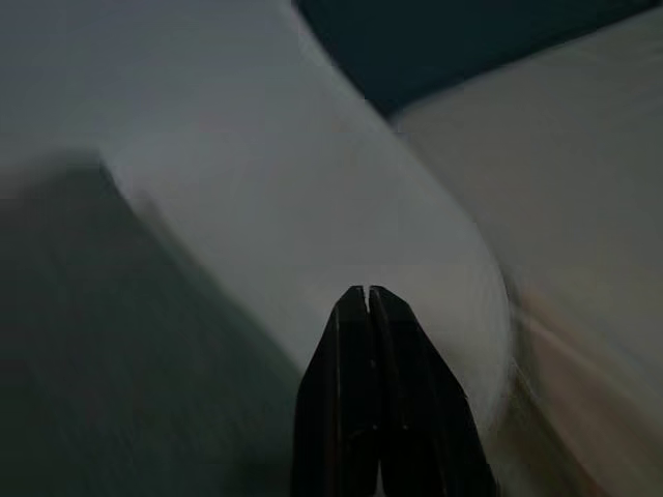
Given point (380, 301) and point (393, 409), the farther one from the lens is point (380, 301).
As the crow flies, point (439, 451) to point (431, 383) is 0.012 meters.
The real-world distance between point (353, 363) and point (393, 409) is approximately 0.012 meters.
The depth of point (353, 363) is 0.078 meters.
